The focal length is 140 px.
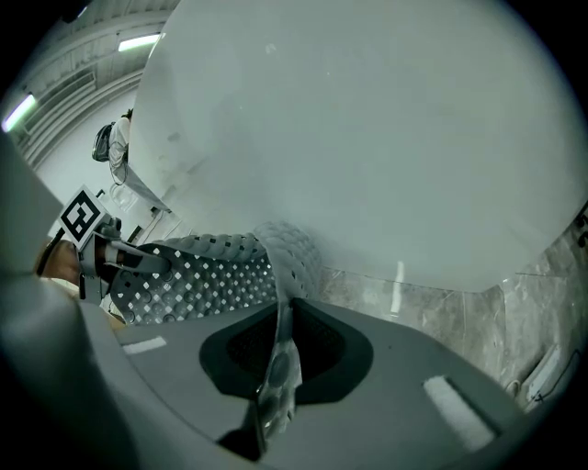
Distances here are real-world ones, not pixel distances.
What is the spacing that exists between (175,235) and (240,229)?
996 mm

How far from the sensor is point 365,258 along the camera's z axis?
12.20 inches

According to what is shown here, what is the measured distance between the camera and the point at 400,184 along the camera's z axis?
152 mm

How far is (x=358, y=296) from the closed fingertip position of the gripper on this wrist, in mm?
328

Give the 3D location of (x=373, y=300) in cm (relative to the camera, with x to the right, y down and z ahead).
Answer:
(21.6, 18.4, 32.3)

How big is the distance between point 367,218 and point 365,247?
0.085 meters

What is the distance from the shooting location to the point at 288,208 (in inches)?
11.31

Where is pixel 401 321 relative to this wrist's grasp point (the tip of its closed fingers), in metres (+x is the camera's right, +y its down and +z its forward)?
(0.283, 0.176, 0.161)

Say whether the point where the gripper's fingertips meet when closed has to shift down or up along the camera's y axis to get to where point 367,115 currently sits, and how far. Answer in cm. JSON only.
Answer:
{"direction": "up", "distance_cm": 17.6}

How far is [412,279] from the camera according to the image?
0.289 m

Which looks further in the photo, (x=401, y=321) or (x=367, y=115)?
(x=401, y=321)

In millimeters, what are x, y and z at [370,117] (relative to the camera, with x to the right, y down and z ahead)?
(81, -121, 110)

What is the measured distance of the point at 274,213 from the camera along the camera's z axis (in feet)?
1.047

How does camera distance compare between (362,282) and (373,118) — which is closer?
(373,118)

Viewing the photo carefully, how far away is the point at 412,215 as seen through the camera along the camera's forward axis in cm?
17.4

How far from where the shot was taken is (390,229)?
0.706ft

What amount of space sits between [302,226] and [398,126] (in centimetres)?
24.8

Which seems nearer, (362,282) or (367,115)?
(367,115)

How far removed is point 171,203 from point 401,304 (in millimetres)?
1032

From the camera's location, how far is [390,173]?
0.147 metres

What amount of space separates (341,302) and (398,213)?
0.280 metres

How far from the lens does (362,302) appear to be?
33.1 centimetres

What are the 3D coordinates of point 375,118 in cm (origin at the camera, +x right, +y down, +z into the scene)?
(8.6, -11.9, 10.9)

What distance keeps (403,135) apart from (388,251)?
0.222 metres
